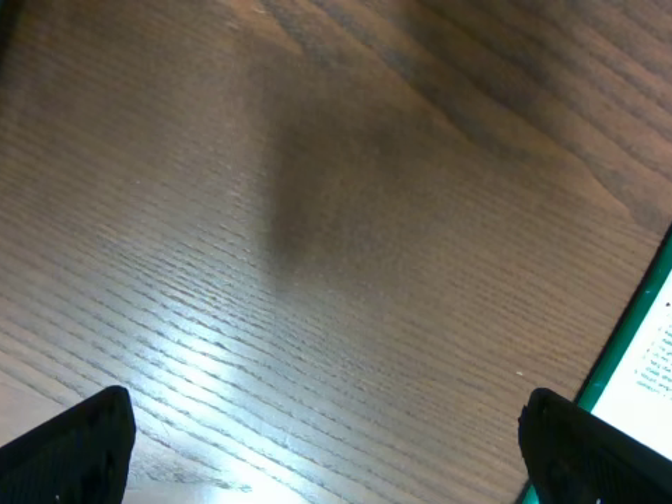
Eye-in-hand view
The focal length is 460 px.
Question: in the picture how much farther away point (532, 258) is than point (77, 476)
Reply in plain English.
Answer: 124 millimeters more distance.

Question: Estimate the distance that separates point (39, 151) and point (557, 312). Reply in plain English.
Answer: The distance is about 236 millimeters.

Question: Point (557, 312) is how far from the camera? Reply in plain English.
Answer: Close to 205 millimeters.

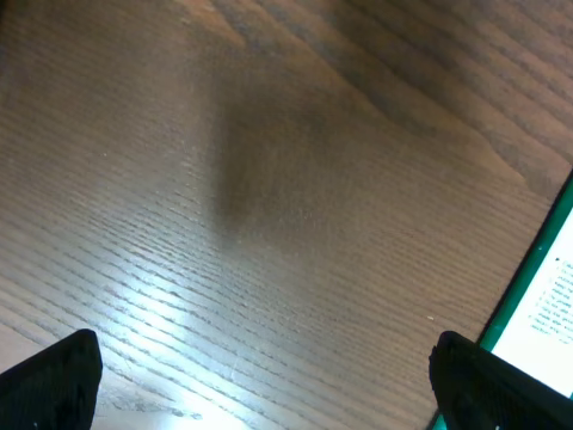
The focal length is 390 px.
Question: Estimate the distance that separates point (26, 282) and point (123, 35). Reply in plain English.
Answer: The distance is about 134 millimeters.

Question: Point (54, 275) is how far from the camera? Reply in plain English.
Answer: Close to 191 millimeters.

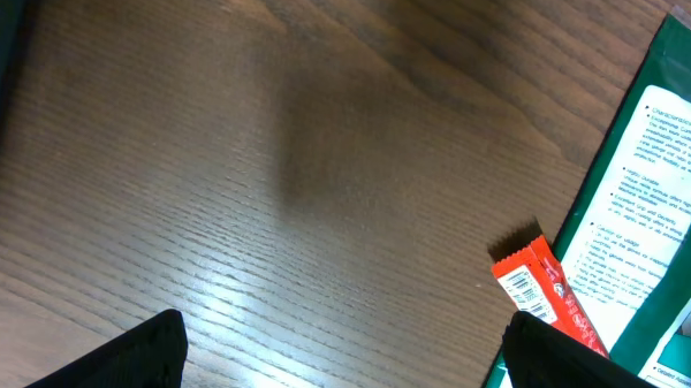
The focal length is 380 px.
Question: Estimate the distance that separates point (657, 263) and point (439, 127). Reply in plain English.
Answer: The distance is about 137 millimeters.

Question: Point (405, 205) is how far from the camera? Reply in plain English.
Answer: Close to 200 millimeters.

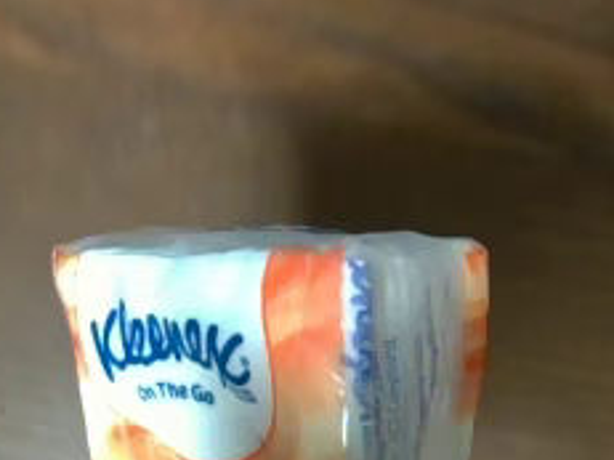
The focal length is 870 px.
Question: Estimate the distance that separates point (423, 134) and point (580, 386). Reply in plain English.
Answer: The distance is about 62 millimeters.

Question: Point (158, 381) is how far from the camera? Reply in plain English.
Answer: Close to 98 millimeters.

